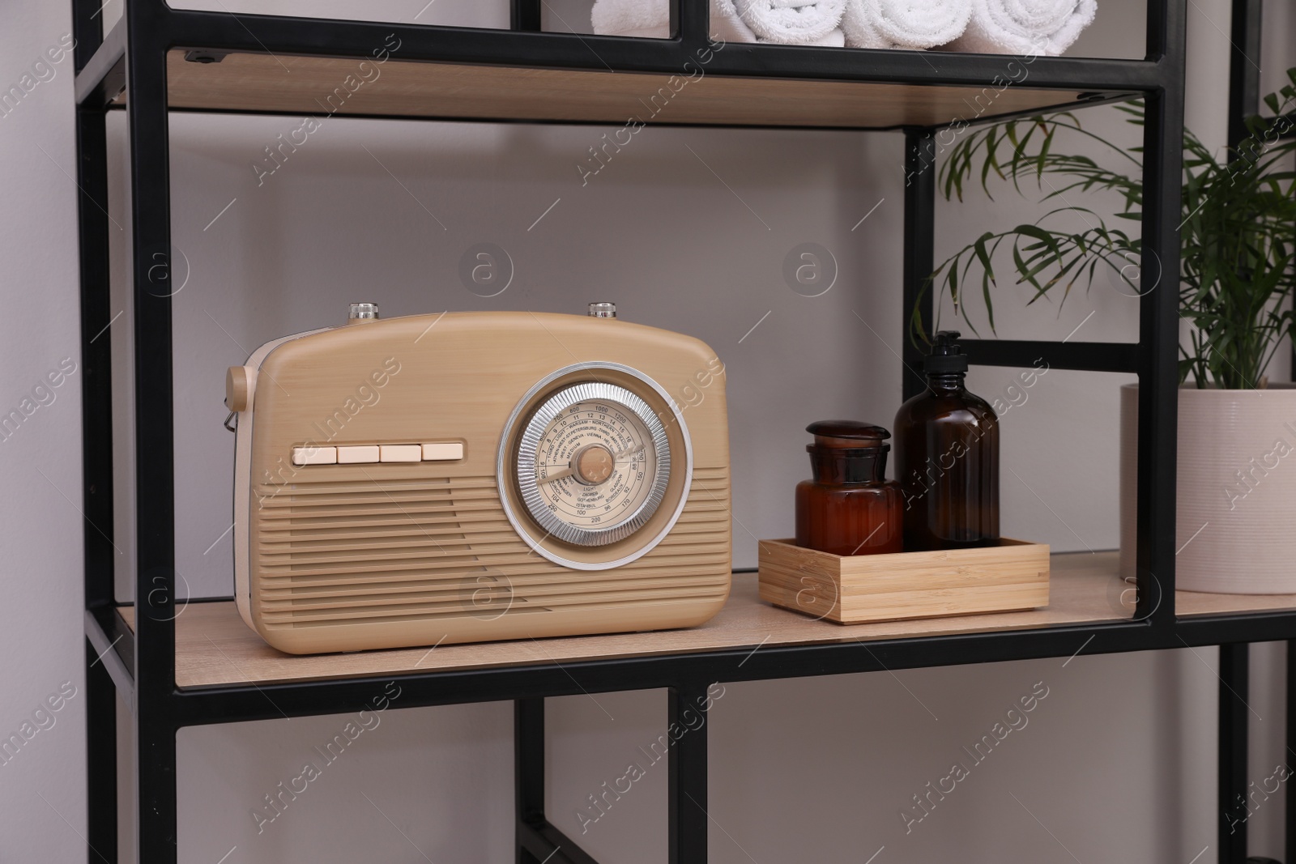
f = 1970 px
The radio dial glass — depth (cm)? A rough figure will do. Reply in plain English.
Roughly 115 centimetres from the viewpoint.
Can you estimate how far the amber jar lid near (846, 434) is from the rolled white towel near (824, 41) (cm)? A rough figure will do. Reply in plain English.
roughly 24 centimetres
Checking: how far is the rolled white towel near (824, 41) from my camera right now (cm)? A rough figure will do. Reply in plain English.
Its depth is about 117 centimetres.
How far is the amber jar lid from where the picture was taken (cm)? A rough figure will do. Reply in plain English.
Around 124 centimetres.
